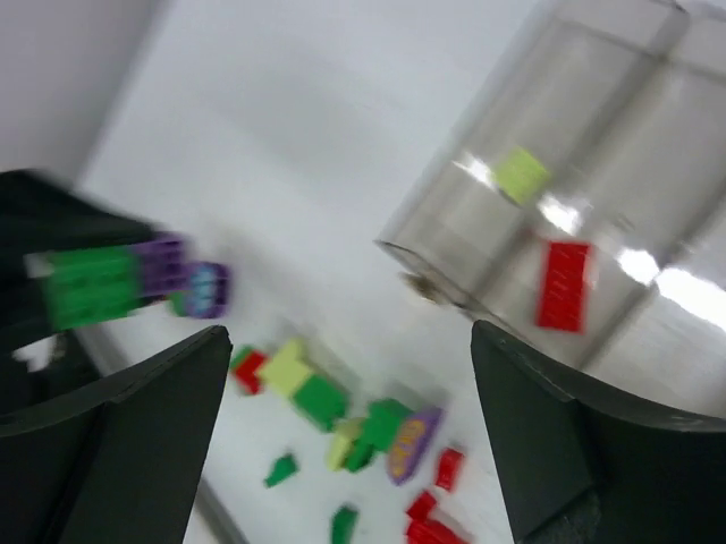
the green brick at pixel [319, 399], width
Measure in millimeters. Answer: 43mm
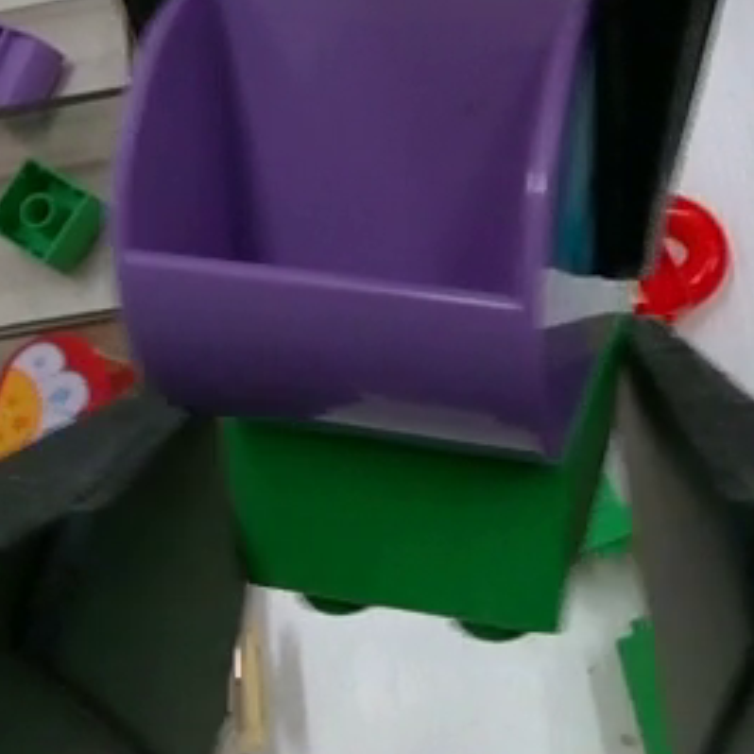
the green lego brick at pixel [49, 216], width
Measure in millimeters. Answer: 39mm
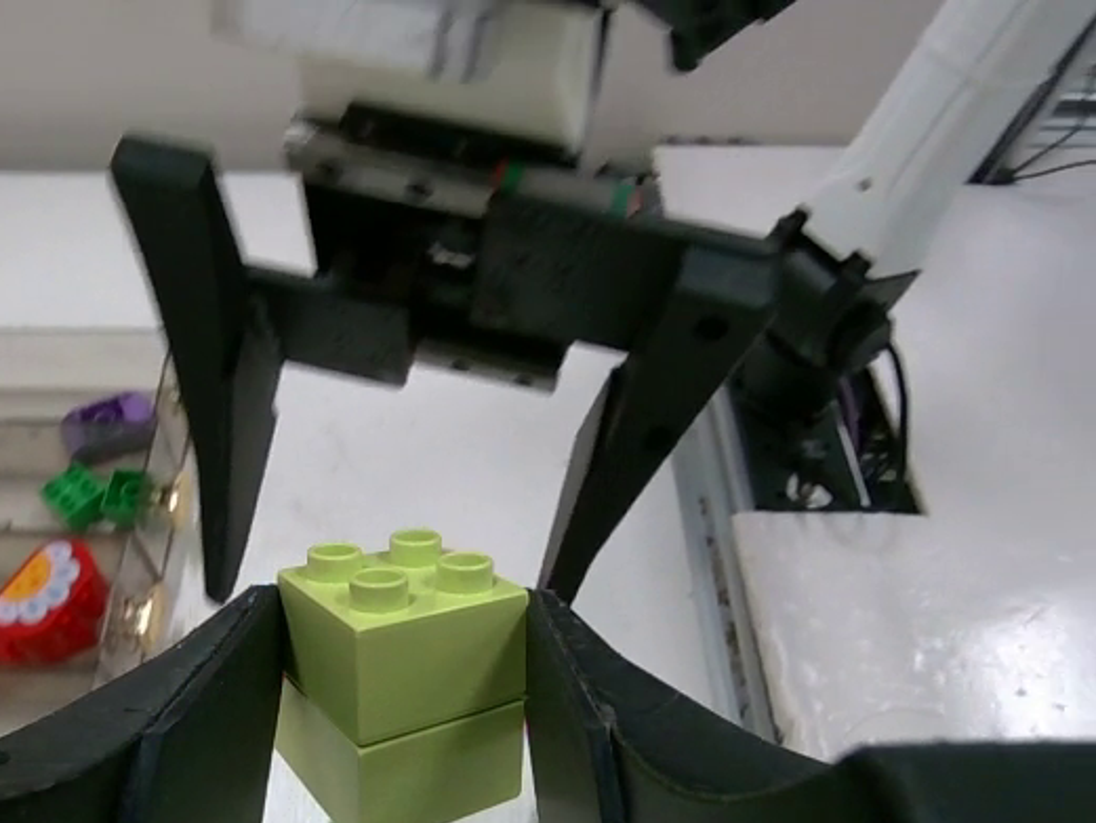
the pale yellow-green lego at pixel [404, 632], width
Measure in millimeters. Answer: 40mm
